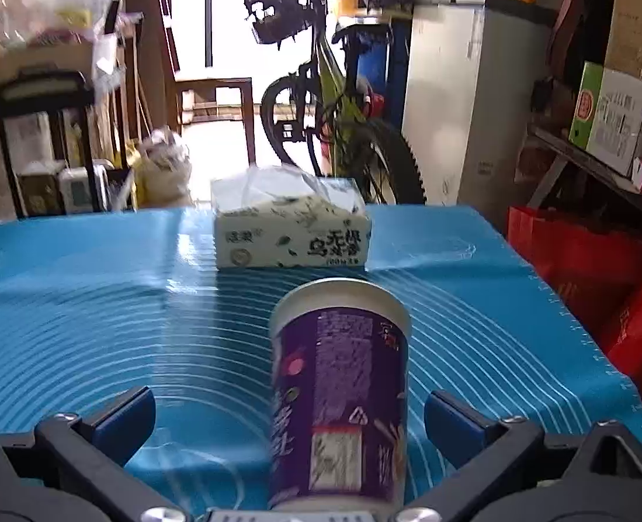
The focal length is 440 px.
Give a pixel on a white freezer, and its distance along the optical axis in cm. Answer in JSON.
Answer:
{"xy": [462, 94], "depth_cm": 123.2}

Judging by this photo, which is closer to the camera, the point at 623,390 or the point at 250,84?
the point at 623,390

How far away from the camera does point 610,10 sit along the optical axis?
74.6cm

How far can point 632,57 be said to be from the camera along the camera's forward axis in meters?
0.690

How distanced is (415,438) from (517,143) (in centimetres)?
121.5

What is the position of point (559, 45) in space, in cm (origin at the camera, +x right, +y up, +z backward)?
(62.8, 57.1, -91.6)

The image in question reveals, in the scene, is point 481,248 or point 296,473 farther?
point 481,248

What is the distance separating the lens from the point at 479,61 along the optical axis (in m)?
1.097

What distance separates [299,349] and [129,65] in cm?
163.3

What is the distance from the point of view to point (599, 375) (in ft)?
0.879

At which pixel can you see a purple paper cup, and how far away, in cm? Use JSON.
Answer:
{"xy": [339, 398], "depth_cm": 17.0}

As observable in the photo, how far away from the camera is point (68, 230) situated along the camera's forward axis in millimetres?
404

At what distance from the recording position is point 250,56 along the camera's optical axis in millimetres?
2536

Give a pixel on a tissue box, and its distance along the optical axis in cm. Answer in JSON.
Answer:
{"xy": [292, 234], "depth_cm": 35.0}

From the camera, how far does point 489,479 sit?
2.73 inches

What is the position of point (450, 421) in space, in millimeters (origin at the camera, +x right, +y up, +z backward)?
(38, -46, -115)

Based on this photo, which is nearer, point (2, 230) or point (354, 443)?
point (354, 443)

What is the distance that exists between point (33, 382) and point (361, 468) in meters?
0.219

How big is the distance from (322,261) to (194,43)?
262.8 centimetres

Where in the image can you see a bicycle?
(328, 100)

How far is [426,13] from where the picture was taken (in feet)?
4.640
